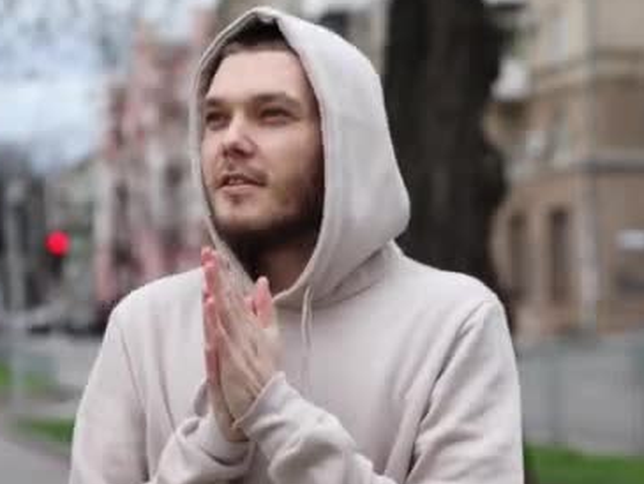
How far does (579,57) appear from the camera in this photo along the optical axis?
49014 mm

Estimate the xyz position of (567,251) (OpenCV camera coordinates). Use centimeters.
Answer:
(651, 26, 5018)

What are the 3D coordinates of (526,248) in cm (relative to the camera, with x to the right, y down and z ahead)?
(579, 17, 5353)

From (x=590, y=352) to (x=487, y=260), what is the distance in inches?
237

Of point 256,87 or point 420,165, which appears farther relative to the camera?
point 420,165

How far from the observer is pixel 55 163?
5155 centimetres

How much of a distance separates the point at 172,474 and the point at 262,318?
0.24 metres

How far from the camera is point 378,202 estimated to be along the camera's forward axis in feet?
8.46

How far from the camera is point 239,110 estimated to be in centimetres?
253

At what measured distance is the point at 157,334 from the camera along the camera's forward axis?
2.67 m

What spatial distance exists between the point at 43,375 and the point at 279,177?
38.2 meters

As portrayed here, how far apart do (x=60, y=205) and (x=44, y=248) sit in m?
48.3

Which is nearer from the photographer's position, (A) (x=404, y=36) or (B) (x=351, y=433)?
(B) (x=351, y=433)

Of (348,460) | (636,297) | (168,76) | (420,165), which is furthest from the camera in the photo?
(168,76)

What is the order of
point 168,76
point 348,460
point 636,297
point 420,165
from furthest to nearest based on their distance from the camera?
point 168,76 > point 636,297 > point 420,165 > point 348,460

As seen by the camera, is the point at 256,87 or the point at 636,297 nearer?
the point at 256,87

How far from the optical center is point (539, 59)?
52391 millimetres

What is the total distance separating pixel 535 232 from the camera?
170ft

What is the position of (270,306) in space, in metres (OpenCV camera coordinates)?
(-0.06, 0.08, 2.40)

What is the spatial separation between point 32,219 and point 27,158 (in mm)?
3284

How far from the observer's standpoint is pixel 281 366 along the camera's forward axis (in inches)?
99.0

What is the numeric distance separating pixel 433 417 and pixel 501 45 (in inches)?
443

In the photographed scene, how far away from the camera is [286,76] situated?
2542 millimetres
